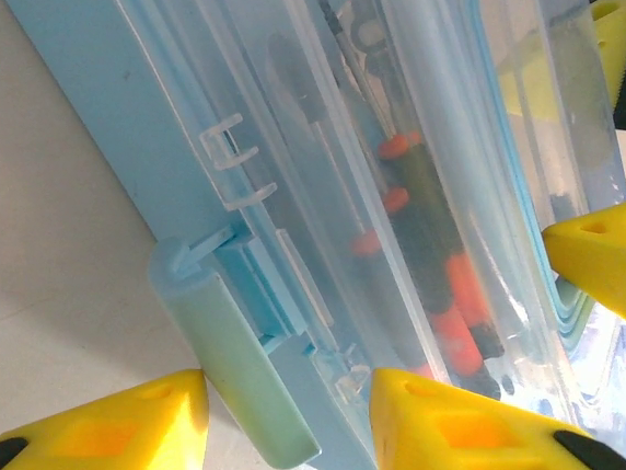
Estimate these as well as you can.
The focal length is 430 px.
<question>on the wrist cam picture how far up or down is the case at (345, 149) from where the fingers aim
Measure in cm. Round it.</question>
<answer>up 4</answer>
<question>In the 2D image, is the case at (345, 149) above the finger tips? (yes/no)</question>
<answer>yes</answer>
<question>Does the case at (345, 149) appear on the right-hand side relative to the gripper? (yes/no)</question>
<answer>yes</answer>
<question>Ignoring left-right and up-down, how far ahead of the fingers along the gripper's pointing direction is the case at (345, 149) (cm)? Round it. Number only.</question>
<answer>4</answer>
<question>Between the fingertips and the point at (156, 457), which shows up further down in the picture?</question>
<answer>the point at (156, 457)</answer>
